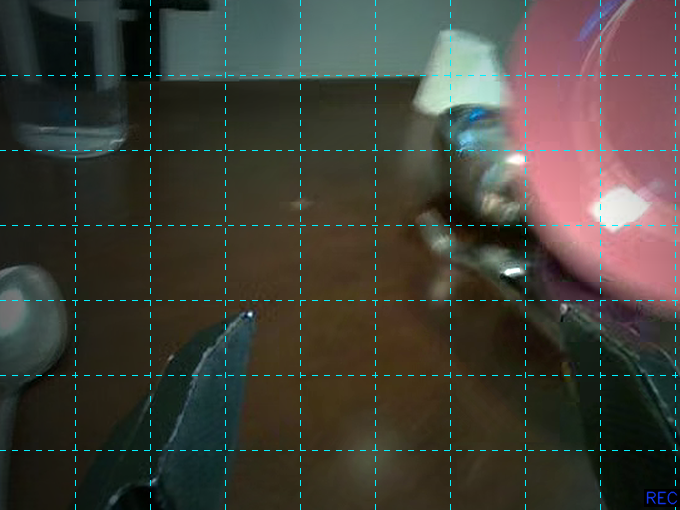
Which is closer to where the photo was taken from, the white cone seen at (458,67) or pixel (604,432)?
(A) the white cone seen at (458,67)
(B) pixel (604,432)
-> (B) pixel (604,432)
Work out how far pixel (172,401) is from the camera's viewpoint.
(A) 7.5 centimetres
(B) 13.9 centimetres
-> (A) 7.5 centimetres
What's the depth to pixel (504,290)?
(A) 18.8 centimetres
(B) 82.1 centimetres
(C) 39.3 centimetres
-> (C) 39.3 centimetres
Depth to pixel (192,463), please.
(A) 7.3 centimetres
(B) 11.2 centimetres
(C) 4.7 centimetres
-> (A) 7.3 centimetres
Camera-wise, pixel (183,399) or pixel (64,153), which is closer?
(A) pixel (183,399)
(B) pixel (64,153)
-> (A) pixel (183,399)
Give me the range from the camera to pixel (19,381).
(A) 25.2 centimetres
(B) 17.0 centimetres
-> (A) 25.2 centimetres
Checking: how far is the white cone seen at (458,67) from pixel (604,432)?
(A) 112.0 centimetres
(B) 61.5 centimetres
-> (B) 61.5 centimetres
